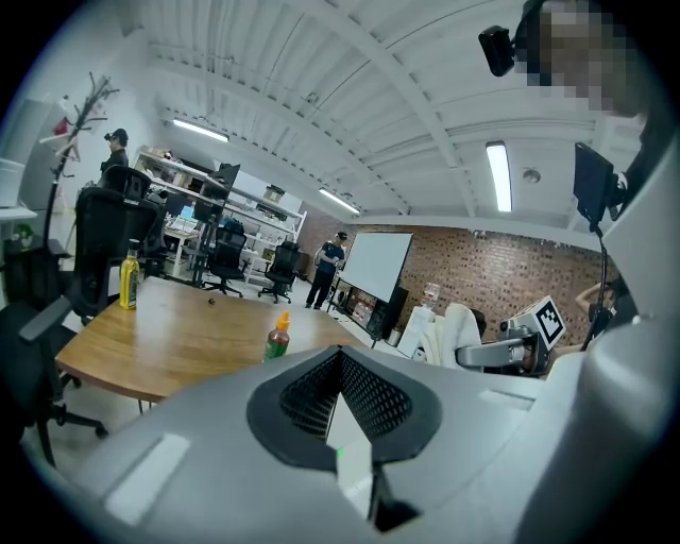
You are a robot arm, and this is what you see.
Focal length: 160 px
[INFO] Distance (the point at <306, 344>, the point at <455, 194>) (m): 3.22
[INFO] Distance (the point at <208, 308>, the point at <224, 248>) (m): 2.16
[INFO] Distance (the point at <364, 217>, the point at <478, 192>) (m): 3.08
